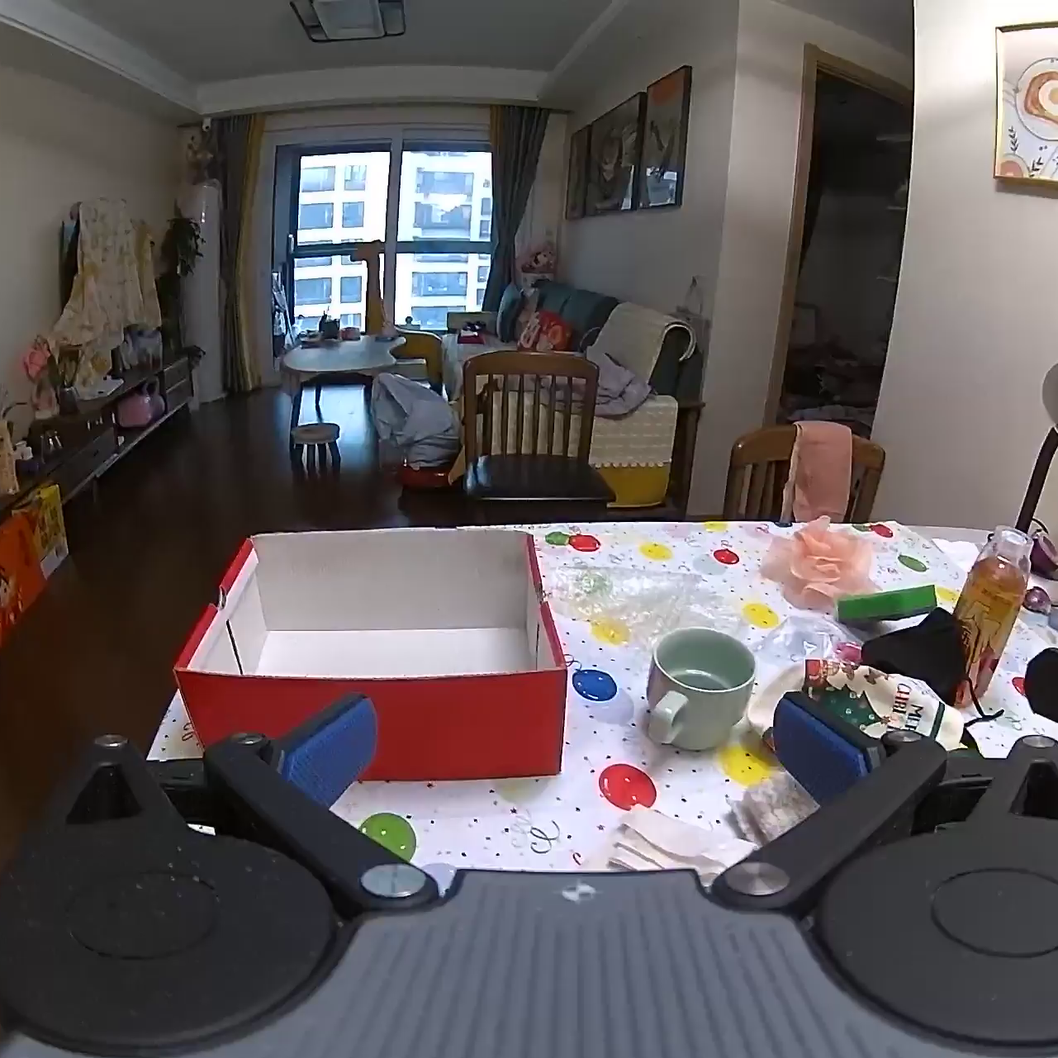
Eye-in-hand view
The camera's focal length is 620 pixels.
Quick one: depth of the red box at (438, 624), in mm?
612 mm
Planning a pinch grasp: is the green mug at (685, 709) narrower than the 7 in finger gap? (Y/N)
Y
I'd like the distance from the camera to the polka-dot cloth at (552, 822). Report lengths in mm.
414 mm
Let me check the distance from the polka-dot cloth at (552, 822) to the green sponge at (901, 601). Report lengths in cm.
42 cm
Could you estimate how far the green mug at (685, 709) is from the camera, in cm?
46 cm
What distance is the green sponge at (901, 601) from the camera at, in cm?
58 cm
